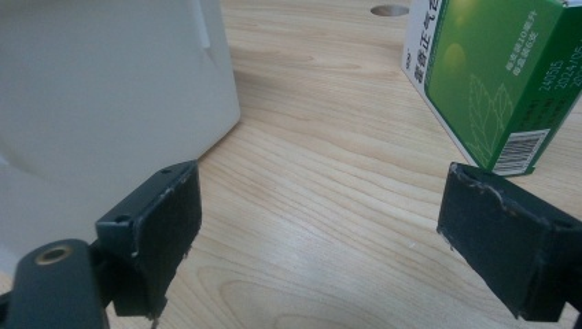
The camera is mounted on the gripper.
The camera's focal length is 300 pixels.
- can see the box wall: True
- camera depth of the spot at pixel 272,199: 6.7 inches
